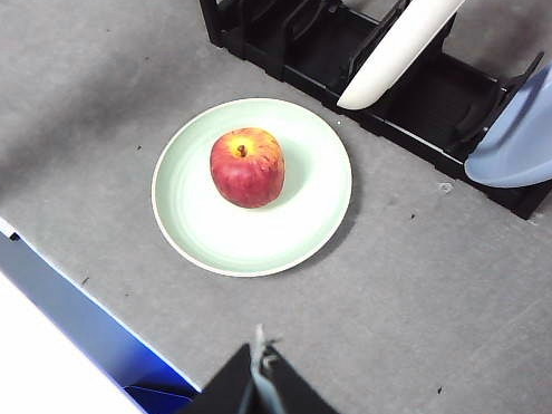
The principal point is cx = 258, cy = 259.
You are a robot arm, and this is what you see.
Operator: From the gripper camera's point of view, where exactly is the apple? Please answer with x, y, z in centimeters using the axes x right, y down, z forward.
Robot: (-1.2, -9.4, 45.5)
